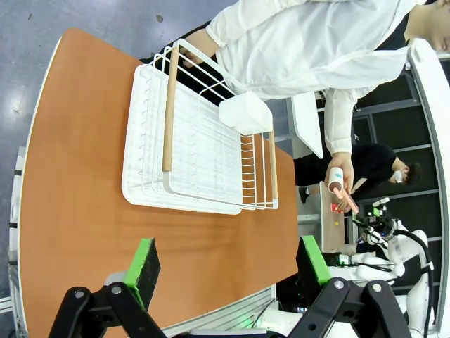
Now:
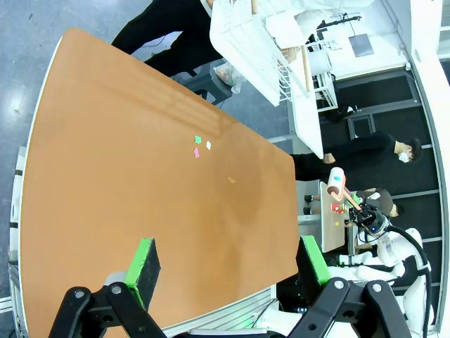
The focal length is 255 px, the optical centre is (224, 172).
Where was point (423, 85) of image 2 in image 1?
[423, 85]
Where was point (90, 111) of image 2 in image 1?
[89, 112]
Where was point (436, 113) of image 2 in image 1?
[435, 113]
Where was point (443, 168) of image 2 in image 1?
[442, 168]
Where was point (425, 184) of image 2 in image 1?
[424, 184]
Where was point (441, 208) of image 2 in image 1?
[440, 207]
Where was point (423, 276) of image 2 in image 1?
[425, 275]
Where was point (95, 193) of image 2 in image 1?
[94, 194]
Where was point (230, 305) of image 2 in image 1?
[230, 306]
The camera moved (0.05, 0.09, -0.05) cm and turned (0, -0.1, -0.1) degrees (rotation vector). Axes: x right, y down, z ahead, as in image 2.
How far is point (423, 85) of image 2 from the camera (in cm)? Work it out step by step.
Same point in image 1: (423, 85)
Lens distortion: too large to triangulate
Depth by eye ~ 266.8 cm
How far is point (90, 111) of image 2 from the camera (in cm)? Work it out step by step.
Same point in image 1: (89, 112)
Lens distortion: too large to triangulate
Depth by eye ~ 41.5 cm
